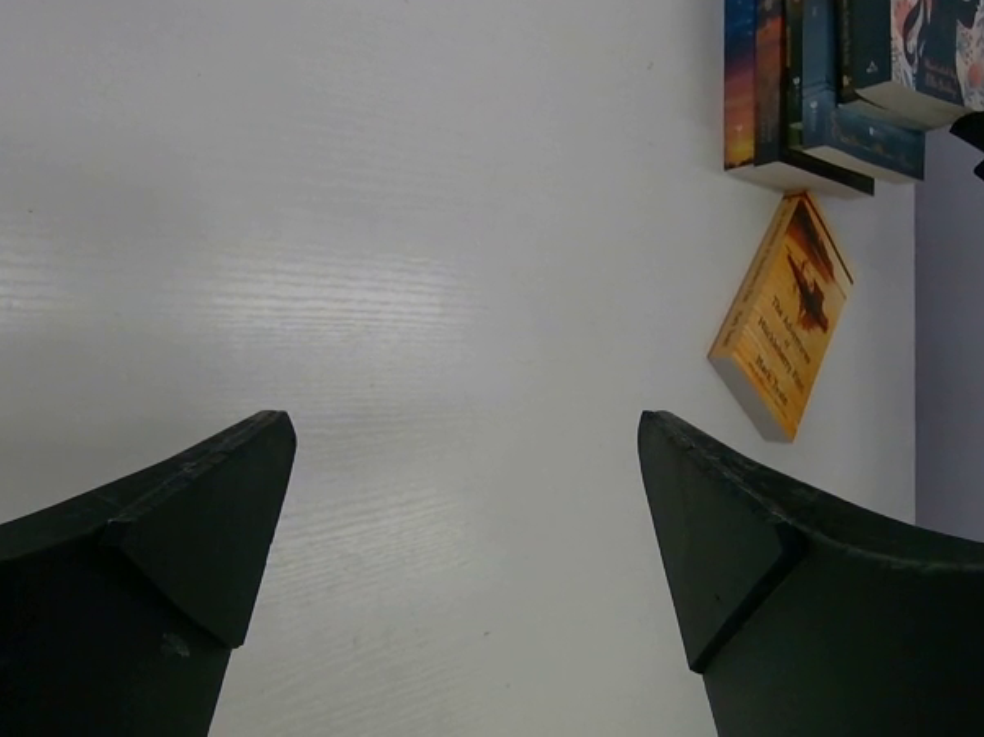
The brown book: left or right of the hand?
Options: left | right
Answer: right
